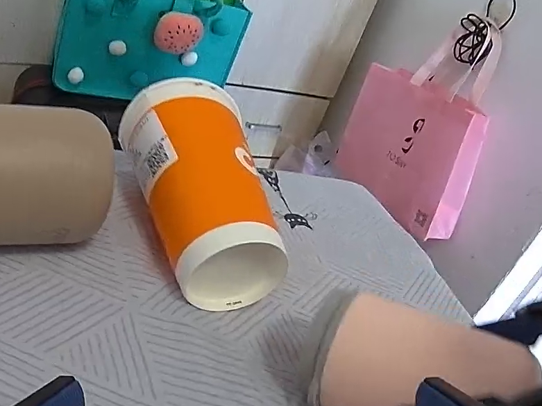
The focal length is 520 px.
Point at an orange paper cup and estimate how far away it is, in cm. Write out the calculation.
Position in the image: (207, 193)
Edges: (150, 214), (257, 173)
Size in pixels = √((257 − 150)² + (214 − 173)²) = 115 px
Actual size ≈ 6.6 cm
Distance from the camera = focal length × actual size ÷ size in pixels = 520 × 6.6 ÷ 115 = 29.8 cm
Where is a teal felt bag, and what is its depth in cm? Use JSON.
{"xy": [148, 34], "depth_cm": 72.7}
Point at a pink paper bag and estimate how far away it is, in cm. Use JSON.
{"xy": [416, 155], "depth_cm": 92.7}
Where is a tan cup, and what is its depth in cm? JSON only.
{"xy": [13, 176], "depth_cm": 22.9}
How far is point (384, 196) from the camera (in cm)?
99.7
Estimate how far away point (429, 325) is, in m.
0.230
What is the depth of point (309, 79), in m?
1.175
